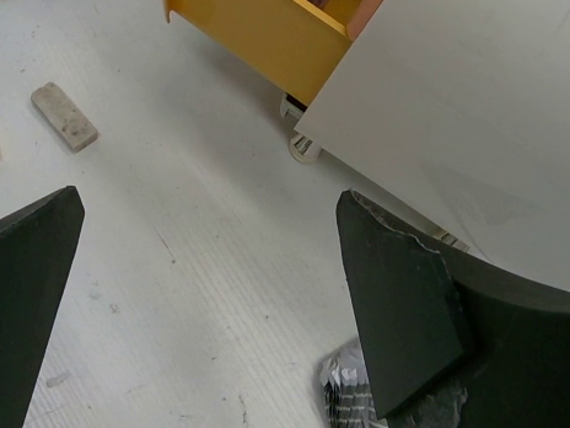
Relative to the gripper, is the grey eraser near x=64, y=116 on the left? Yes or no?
yes
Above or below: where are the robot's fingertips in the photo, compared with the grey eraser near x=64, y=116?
below
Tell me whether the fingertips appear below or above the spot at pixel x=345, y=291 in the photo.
above
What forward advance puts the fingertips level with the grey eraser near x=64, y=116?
approx. 155 millimetres
